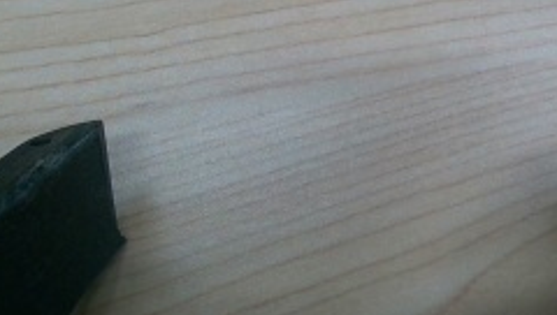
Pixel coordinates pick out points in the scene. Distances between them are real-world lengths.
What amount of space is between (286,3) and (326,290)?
0.218 feet

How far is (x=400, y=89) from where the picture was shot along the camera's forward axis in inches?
4.28

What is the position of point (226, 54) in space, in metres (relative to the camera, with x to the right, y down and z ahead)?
(-0.012, -0.023, 0.114)

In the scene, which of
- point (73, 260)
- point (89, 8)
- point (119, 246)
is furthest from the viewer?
point (89, 8)

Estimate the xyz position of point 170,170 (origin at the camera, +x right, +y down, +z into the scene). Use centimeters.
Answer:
(-2.2, 0.2, 10.4)

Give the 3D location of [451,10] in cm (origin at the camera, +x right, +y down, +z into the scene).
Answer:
(4.1, -3.5, 11.6)

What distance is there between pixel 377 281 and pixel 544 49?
6.6 centimetres

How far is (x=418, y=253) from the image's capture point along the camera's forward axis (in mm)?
96

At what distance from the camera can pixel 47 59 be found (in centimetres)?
11.5

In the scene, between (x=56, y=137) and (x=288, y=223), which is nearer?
(x=56, y=137)

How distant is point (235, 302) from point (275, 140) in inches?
1.30

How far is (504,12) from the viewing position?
115 millimetres

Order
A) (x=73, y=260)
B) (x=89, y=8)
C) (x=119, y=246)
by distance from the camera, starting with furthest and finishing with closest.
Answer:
(x=89, y=8) > (x=119, y=246) > (x=73, y=260)

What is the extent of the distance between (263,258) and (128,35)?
0.197ft

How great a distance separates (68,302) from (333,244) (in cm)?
4.6

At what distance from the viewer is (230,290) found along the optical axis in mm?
95

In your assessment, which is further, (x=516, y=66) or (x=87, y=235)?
(x=516, y=66)

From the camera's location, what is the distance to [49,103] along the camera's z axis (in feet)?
0.364

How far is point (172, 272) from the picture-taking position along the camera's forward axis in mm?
97

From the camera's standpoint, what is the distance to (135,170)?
0.343 ft

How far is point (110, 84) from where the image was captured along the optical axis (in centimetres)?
11.2
